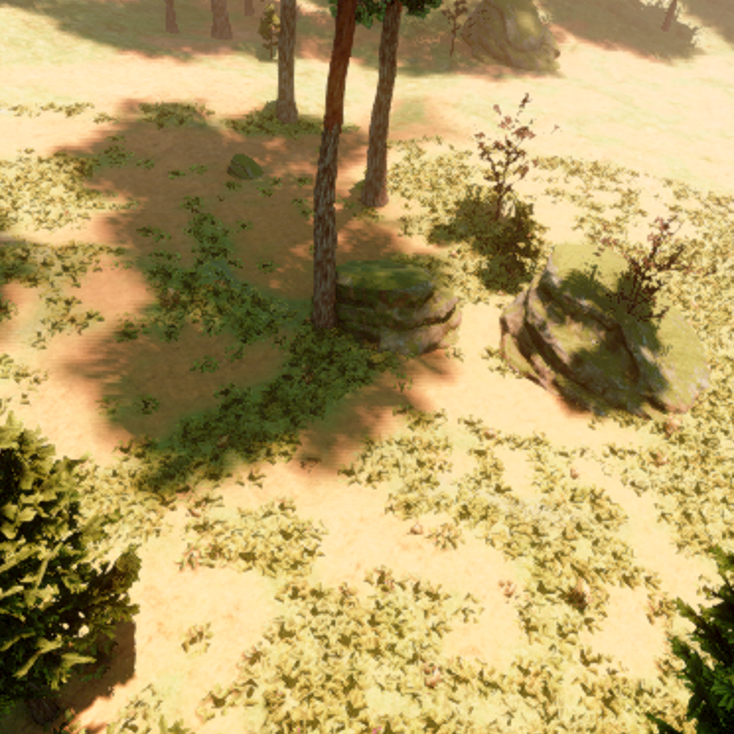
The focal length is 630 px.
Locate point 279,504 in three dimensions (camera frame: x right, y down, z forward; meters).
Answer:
(-2.39, 3.77, 18.16)

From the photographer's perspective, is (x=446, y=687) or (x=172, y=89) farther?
(x=172, y=89)

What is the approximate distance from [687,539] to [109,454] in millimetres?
17038

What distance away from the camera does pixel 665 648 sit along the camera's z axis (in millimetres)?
15763

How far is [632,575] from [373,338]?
11.5 meters

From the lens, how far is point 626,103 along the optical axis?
43.4 meters

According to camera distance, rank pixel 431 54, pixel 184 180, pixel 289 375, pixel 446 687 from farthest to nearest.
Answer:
pixel 431 54, pixel 184 180, pixel 289 375, pixel 446 687

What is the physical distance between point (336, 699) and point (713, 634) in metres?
7.83

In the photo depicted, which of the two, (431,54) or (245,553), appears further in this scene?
(431,54)

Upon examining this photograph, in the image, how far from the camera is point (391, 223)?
98.6 ft

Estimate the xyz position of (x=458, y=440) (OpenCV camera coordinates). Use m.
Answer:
(3.02, 2.33, 20.48)

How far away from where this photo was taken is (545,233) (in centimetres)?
2980

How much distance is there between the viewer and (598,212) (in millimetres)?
31595

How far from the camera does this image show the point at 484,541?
56.3 feet

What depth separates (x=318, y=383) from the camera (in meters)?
21.8

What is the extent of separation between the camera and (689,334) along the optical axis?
77.3ft

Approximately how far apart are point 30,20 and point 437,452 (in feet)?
130

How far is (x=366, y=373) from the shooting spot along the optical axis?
22286 millimetres

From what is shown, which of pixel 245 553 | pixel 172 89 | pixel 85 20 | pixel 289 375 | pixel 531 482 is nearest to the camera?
pixel 245 553

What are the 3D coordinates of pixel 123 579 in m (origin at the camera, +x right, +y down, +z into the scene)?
(-4.72, 4.09, 13.00)

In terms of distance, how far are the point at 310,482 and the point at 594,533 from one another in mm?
8270

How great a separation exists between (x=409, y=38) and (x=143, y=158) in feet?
97.6

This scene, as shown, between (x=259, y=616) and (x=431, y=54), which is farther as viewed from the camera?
(x=431, y=54)
